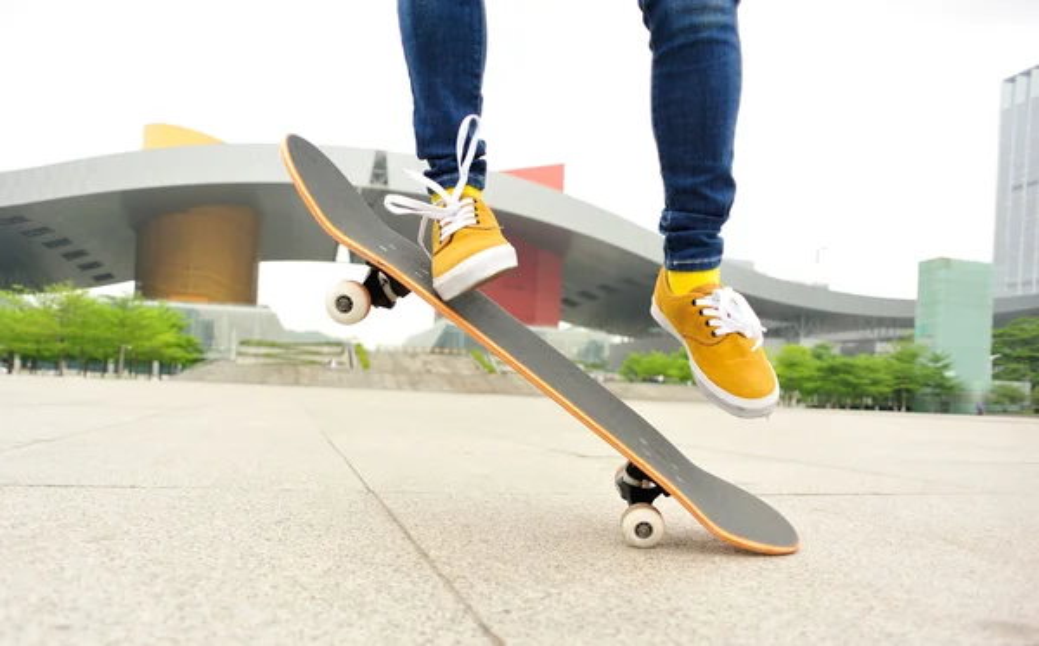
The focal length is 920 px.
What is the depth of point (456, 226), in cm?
134.1
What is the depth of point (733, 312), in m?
1.272
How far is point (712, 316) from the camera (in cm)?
127.5
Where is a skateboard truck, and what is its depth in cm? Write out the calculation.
Pixel: (639, 506)
Edge pixels: (631, 463), (646, 546)
Size in the image = sqrt((646 - 631)^2 + (546 - 463)^2) = 84 px
Physical size: about 10.5 cm
Depth = focal length * physical size / size in the image = 920 * 10.5 / 84 = 115.0 cm
